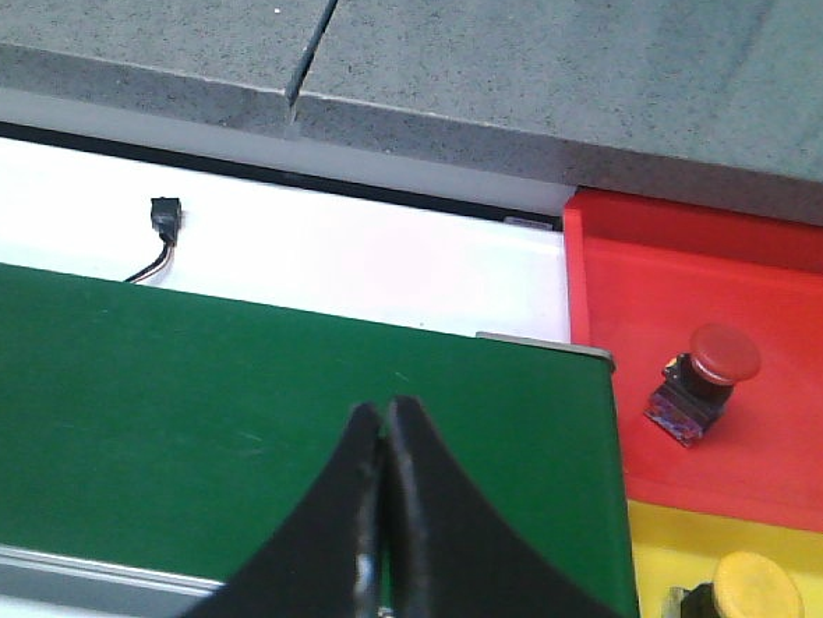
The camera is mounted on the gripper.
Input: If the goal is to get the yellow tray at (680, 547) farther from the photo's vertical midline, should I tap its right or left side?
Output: left
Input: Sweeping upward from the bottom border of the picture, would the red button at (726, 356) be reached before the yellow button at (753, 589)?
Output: no
